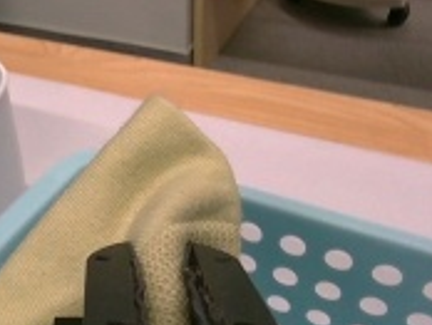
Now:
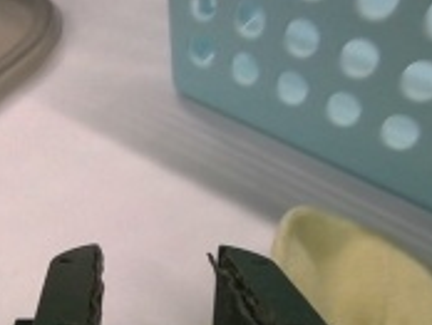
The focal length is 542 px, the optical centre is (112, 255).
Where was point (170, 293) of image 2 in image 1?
out of view
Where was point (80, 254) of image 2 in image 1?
on the gripper
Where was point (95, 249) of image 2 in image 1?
on the gripper
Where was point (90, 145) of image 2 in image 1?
out of view
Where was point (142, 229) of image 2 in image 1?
out of view
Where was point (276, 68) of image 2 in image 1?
out of view
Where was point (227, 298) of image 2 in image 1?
on the gripper
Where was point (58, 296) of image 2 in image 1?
on the gripper
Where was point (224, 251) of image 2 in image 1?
on the gripper
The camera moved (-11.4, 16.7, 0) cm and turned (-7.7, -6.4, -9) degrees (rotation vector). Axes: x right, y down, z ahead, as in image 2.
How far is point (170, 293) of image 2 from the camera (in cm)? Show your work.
Same point in image 1: out of view, so can't triangulate
Estimated depth ≈ 13.8 cm
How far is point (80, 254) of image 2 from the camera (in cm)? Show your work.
Same point in image 1: it moves with the camera, so can't triangulate
Estimated depth ≈ 9.7 cm
